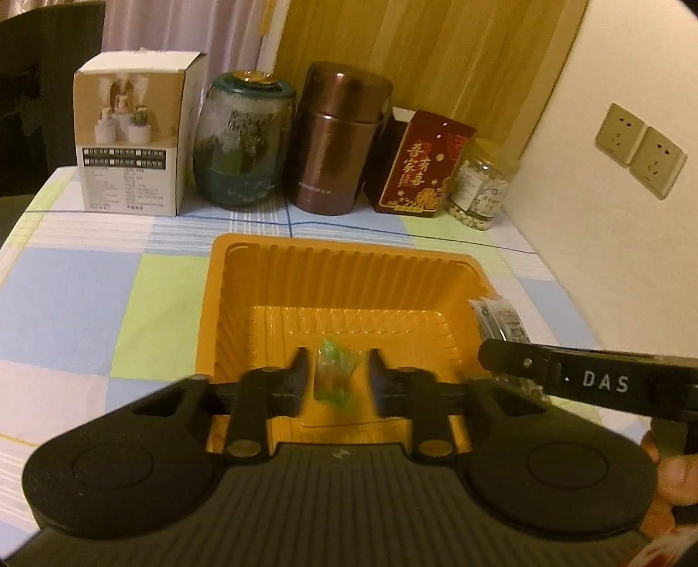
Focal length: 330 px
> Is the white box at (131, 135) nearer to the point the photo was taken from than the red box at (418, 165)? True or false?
True
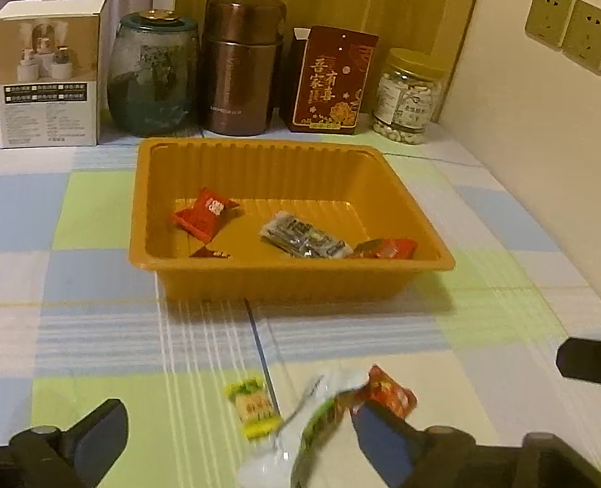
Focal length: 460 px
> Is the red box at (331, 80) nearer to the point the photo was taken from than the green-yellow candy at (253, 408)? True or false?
False
